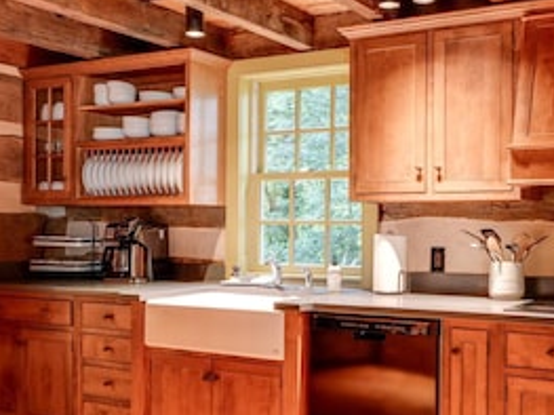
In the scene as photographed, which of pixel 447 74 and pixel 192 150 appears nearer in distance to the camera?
pixel 447 74

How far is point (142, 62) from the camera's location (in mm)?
4342

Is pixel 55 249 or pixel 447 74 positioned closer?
pixel 447 74

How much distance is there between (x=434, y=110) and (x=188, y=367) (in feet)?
5.56

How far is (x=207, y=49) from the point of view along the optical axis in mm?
4332

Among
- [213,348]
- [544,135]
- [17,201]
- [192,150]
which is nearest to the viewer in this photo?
[544,135]

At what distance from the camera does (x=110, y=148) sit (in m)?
4.51

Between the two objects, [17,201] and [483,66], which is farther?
[17,201]

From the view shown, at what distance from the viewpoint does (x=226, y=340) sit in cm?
332

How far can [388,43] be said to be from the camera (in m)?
3.35

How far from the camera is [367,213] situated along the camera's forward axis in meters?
3.73

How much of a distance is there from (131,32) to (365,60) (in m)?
1.31

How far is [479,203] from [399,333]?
0.91 m

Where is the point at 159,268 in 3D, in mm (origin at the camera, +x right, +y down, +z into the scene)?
(-695, 381, 4528)

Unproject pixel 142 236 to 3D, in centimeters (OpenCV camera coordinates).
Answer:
(-78, 18, 449)

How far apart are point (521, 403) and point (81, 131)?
3.20 metres

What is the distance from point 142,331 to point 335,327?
1.11 metres

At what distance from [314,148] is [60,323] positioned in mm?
1688

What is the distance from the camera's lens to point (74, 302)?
13.2ft

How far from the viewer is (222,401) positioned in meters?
3.35

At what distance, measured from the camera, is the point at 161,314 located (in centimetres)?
357

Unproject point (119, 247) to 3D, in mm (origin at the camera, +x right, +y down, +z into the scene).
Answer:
(-953, 256, 4662)

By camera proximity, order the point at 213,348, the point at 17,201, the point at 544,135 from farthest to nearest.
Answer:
the point at 17,201
the point at 213,348
the point at 544,135
